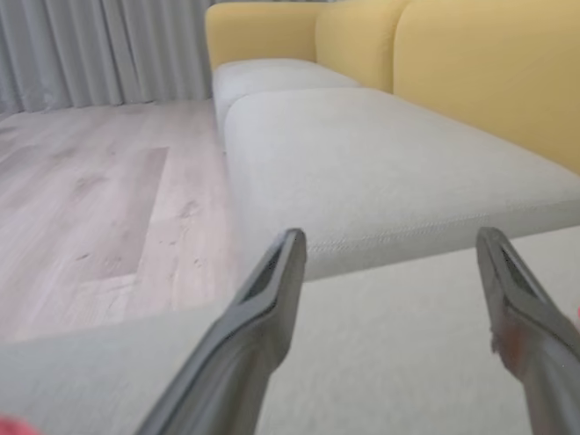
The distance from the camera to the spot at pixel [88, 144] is 245 centimeters.
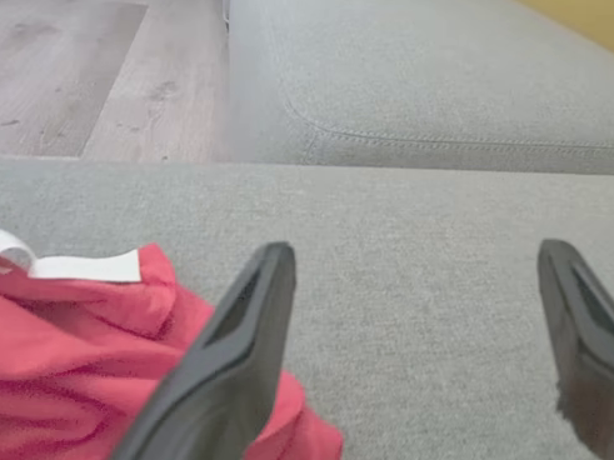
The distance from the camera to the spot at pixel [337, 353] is 22 centimeters.
